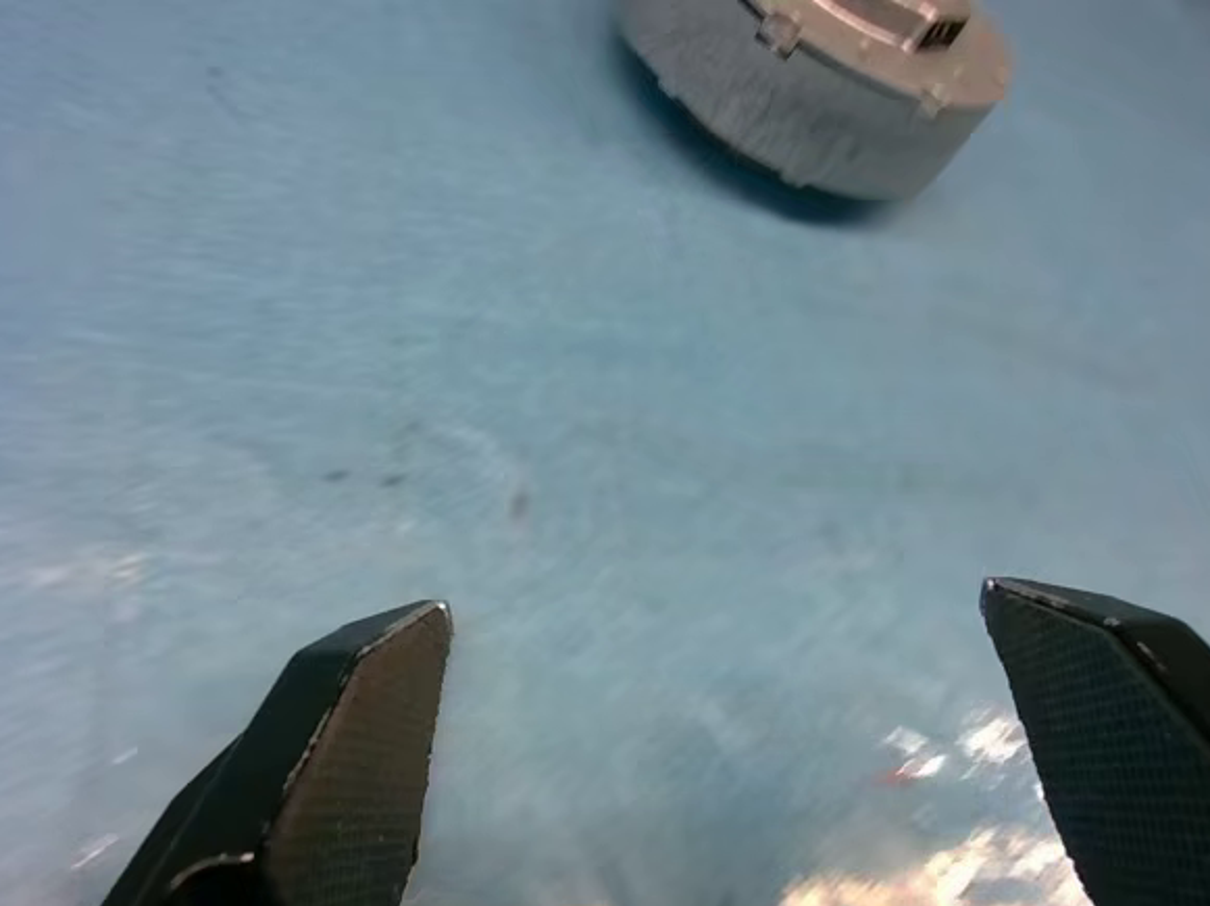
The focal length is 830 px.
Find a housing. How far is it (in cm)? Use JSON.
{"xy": [817, 82], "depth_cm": 18.4}
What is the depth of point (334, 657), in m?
0.079
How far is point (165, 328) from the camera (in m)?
0.129
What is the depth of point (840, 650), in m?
0.145
